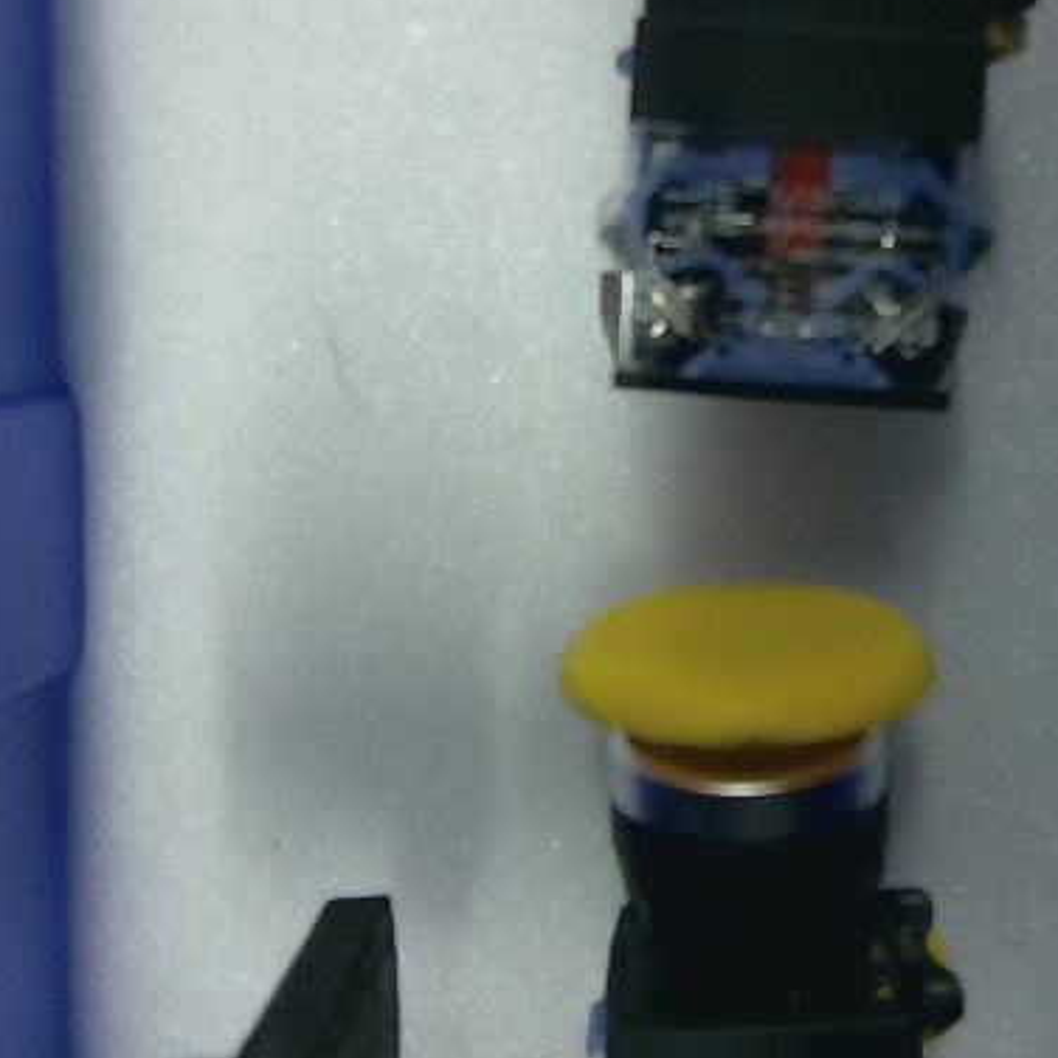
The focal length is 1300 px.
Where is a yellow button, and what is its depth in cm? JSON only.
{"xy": [738, 662], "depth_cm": 13.5}
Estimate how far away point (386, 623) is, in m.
0.158
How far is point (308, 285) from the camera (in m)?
0.153
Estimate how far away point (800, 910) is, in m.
0.131
